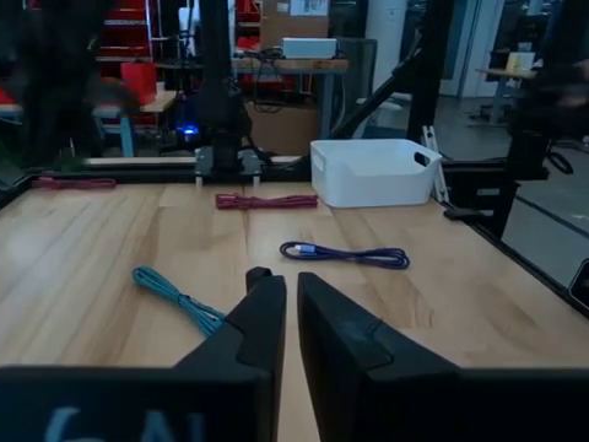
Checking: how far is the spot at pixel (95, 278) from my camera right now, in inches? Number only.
17.0
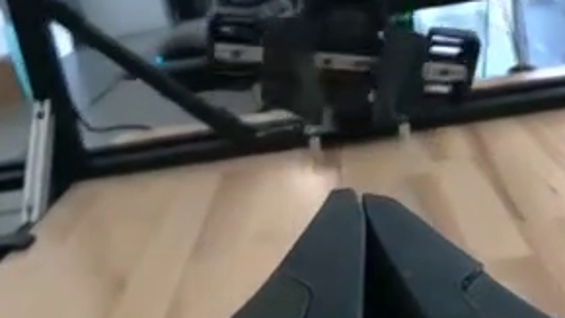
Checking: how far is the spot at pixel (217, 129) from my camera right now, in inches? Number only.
30.5
